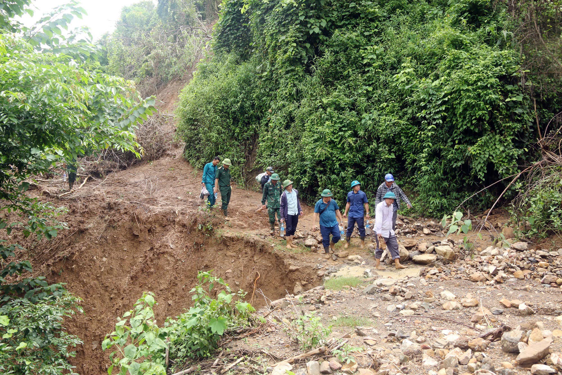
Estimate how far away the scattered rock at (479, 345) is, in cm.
376.8
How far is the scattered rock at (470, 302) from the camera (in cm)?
506.2
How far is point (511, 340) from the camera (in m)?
3.641
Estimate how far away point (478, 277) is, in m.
6.008
